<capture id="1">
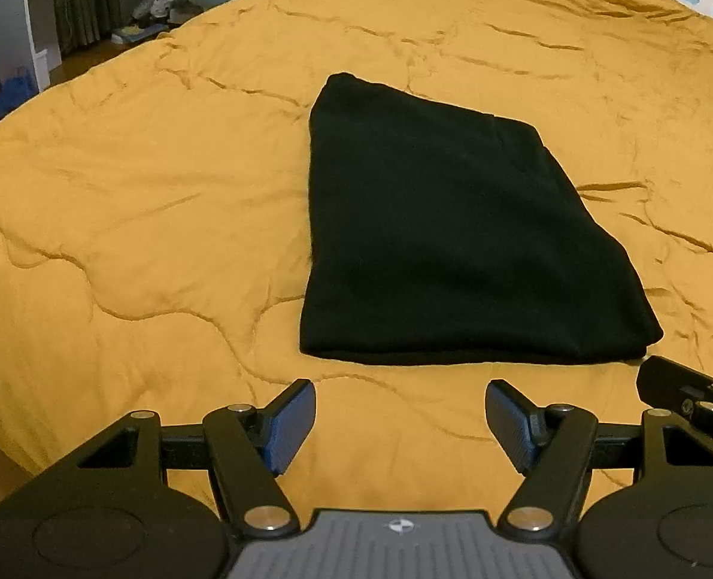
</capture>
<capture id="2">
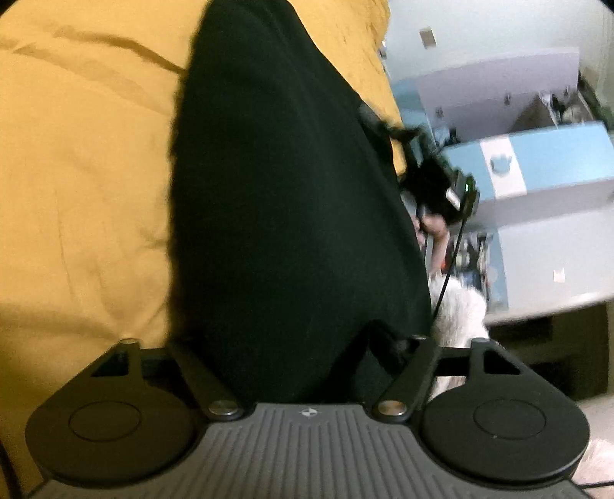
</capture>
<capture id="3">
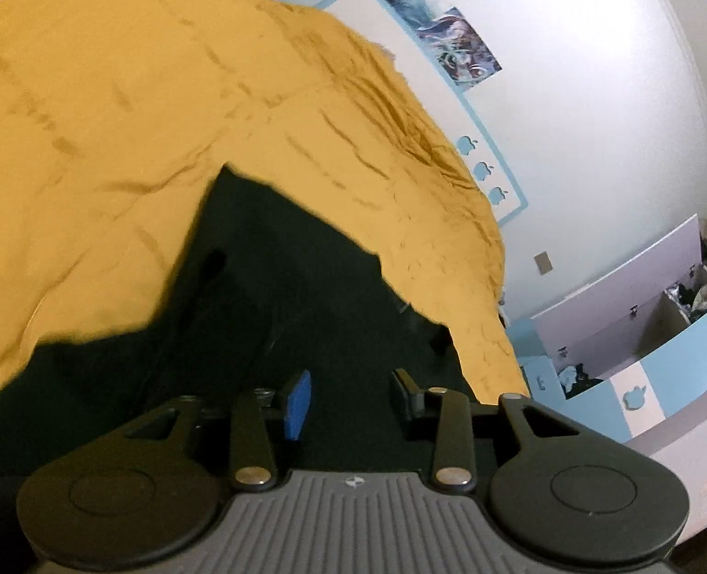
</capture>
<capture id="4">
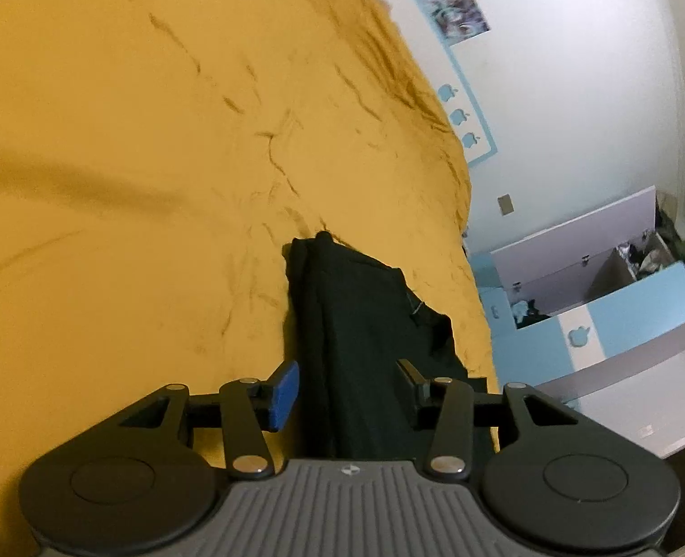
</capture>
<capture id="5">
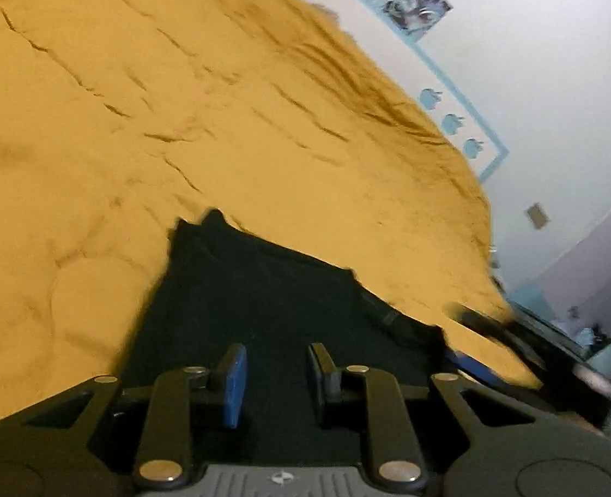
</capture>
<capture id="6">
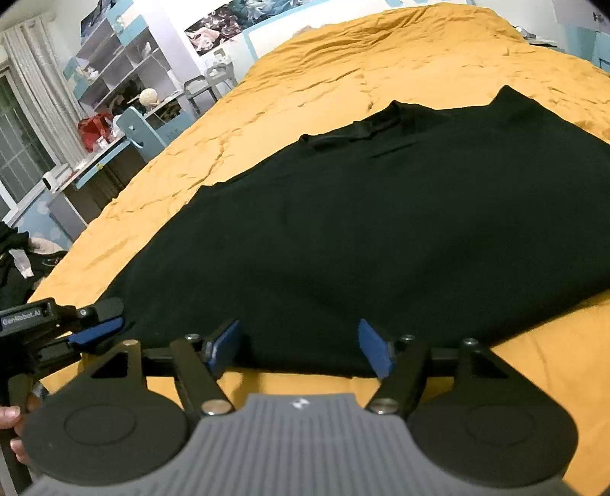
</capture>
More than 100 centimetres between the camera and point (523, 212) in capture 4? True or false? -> True
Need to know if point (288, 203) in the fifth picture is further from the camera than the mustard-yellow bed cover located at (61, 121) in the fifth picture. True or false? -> True
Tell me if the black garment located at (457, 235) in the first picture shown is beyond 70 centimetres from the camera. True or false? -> False
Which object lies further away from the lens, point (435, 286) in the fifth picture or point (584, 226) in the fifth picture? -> Point (584, 226) in the fifth picture is the farther one.
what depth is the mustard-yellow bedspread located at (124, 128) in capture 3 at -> Its depth is about 19.6 centimetres.
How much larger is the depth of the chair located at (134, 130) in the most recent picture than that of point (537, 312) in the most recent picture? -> Depth difference is 107.2 centimetres.
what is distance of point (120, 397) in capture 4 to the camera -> Depth: 10.3 centimetres.
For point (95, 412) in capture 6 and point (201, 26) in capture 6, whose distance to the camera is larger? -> It's point (201, 26) in capture 6.
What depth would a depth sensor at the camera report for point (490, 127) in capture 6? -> Looks like 25.2 centimetres.
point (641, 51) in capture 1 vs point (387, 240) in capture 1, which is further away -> Point (641, 51) in capture 1 lies farther out.
